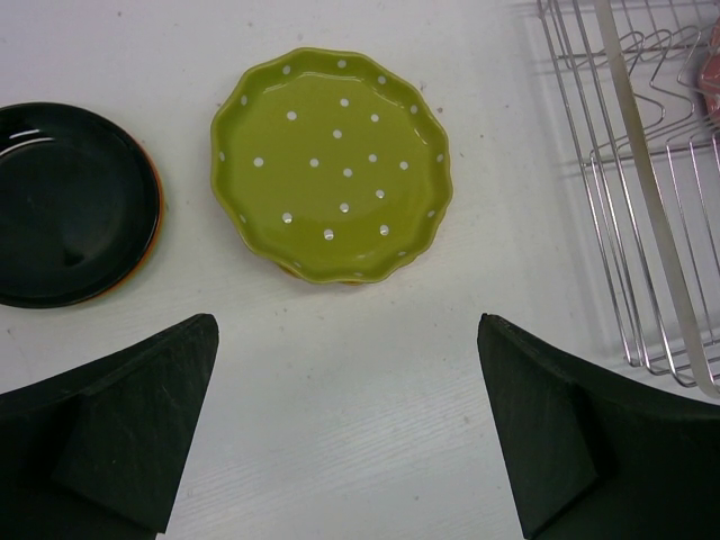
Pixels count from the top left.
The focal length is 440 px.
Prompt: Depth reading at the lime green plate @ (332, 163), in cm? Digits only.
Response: 35.0

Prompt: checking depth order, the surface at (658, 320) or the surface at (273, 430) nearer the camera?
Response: surface at (273, 430)

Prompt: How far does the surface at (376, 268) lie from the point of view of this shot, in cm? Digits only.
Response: 34.0

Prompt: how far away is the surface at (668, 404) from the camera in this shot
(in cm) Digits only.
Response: 7.2

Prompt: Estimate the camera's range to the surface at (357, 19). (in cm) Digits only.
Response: 39.6

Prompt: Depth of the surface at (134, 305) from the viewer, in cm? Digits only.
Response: 33.4

